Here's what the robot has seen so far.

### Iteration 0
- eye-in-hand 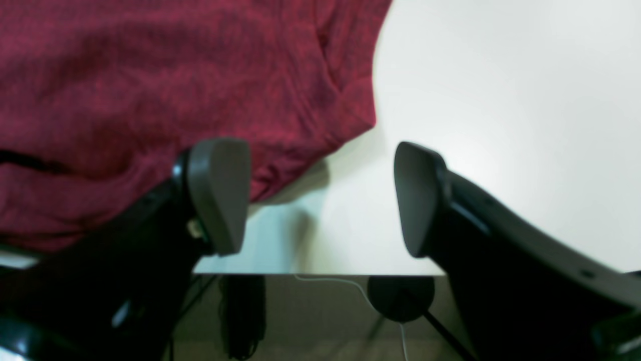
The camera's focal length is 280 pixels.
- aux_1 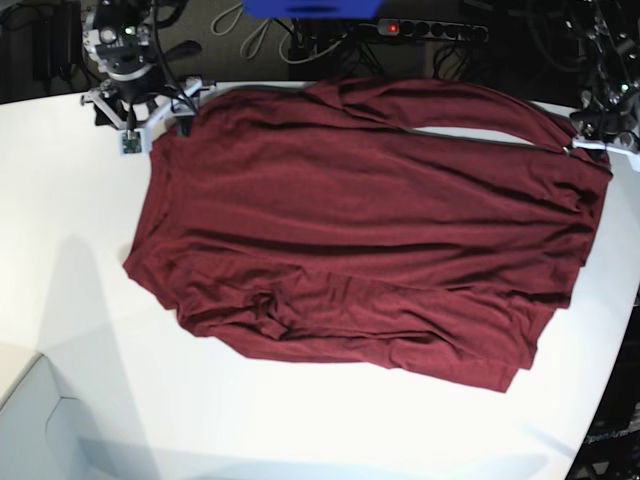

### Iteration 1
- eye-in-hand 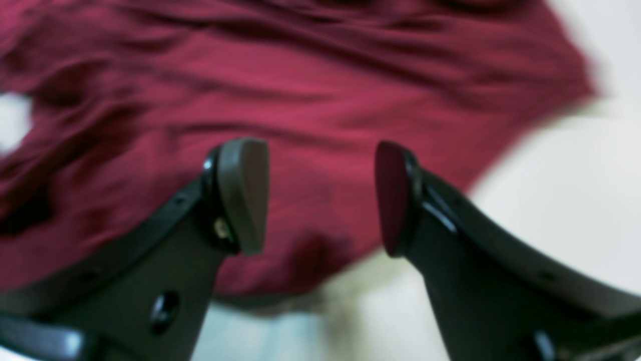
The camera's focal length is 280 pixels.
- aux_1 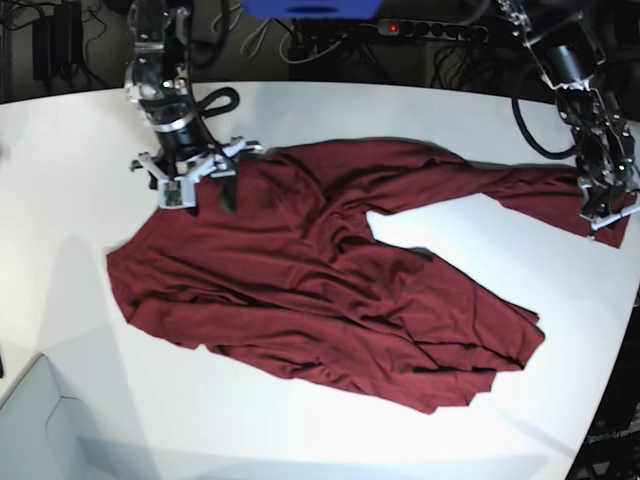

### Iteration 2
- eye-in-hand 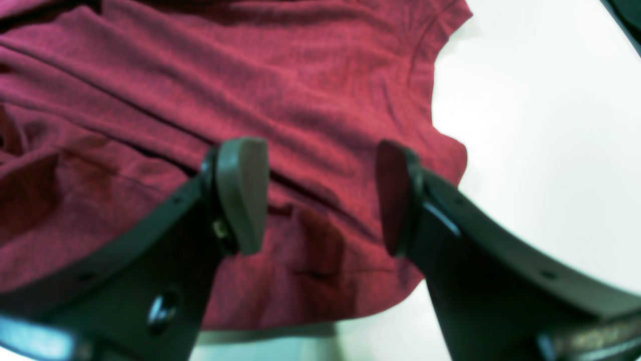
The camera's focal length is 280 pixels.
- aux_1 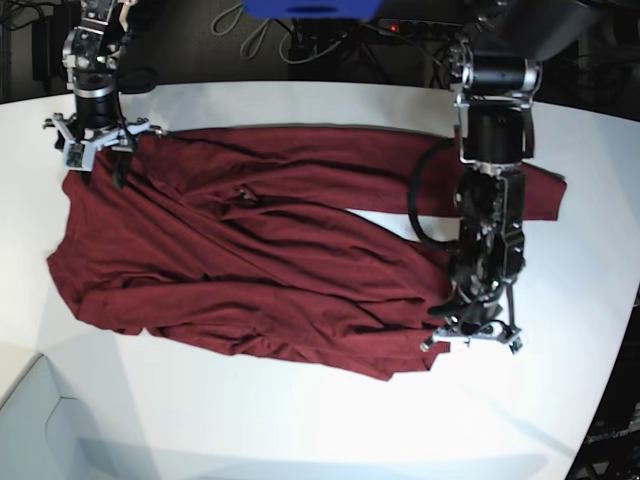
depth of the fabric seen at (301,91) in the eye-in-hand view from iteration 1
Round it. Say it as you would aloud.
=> eight inches
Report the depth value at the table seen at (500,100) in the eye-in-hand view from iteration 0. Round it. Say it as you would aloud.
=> seven inches
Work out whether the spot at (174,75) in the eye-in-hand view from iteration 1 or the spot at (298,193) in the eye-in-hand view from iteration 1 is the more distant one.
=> the spot at (174,75) in the eye-in-hand view from iteration 1
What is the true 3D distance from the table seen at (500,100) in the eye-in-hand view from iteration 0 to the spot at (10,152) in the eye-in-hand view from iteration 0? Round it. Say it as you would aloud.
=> eleven inches
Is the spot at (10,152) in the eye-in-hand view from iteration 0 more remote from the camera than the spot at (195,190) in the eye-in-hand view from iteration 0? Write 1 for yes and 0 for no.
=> 1
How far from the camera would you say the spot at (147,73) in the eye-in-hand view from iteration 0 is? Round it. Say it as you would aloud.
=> six inches
